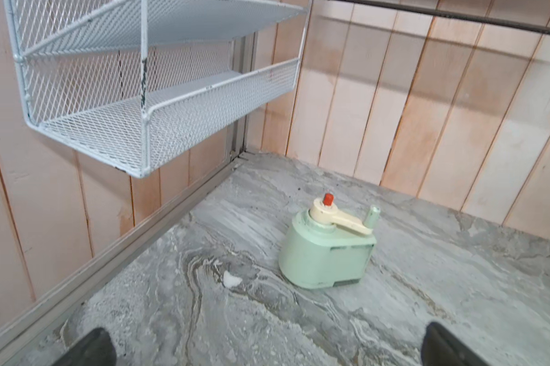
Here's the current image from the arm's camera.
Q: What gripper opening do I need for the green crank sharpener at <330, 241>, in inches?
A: Somewhere near 3.5 in.
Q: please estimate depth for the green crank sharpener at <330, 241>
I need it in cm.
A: Roughly 28.7 cm.
